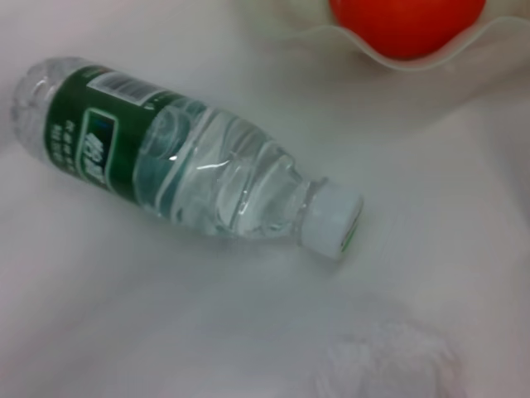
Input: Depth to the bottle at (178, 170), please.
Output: Around 22.4 centimetres
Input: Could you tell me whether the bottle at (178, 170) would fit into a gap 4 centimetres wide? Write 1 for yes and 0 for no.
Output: 0
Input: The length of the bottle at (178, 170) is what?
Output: Around 17.7 centimetres
